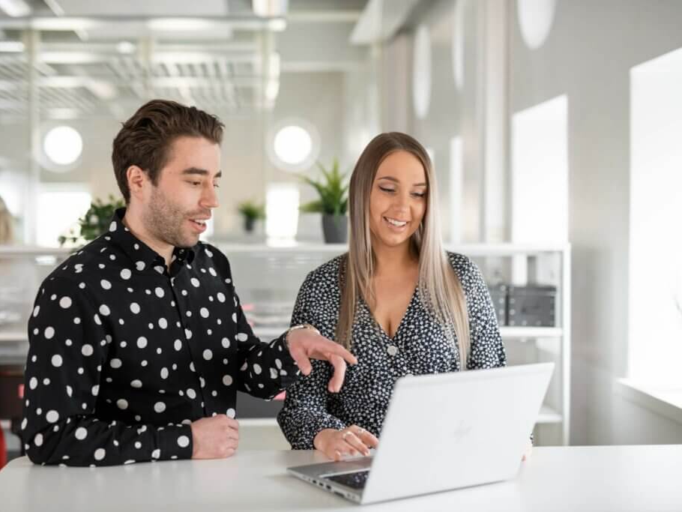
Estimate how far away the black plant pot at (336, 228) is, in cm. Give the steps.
Opposite edges: (334, 214), (334, 244)
Real size ≈ 14.5 cm
Size in pixels = 244 − 214 = 30 px
Focal length ≈ 840 px
Depth = focal length × real size / size in pixels = 840 × 14.5 / 30 = 406.0 cm
